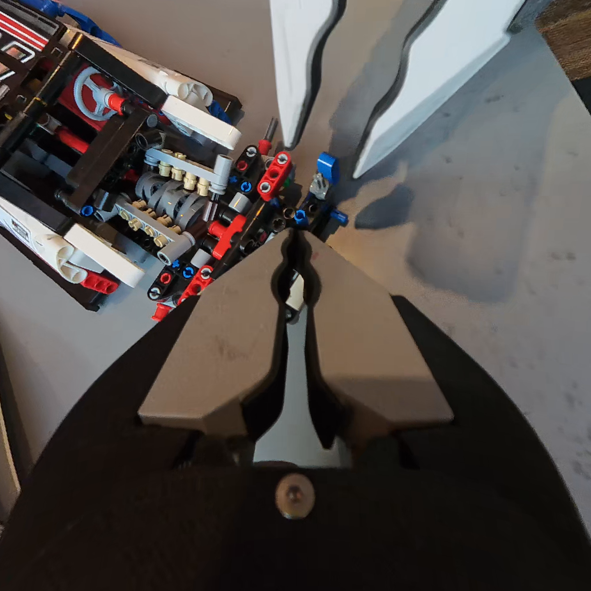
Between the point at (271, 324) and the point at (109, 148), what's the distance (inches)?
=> 4.5 inches
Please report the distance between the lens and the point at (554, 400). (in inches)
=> 5.7 inches
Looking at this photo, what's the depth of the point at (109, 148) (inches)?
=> 5.4 inches
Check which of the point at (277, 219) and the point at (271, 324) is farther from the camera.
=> The point at (277, 219)
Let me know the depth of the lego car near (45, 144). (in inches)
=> 5.9 inches
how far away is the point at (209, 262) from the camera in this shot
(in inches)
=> 5.9 inches
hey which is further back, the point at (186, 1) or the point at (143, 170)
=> The point at (186, 1)
